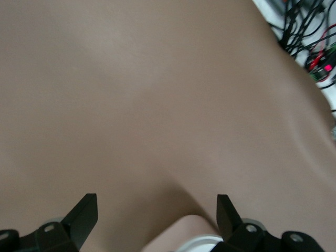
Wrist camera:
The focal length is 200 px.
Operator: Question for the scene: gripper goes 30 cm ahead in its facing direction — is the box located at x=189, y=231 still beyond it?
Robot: nope
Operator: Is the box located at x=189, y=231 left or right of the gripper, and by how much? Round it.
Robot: 5 cm right
